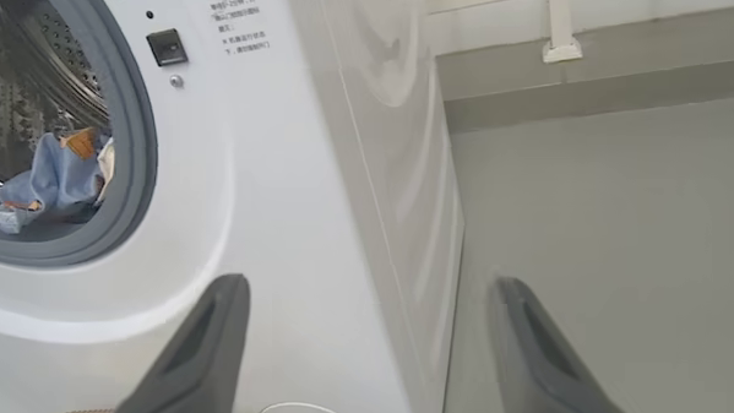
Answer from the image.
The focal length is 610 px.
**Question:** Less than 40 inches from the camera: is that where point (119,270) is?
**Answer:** Yes

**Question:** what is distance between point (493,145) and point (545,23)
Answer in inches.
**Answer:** Around 10.1 inches

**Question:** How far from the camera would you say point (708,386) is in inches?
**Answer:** Around 22.4 inches

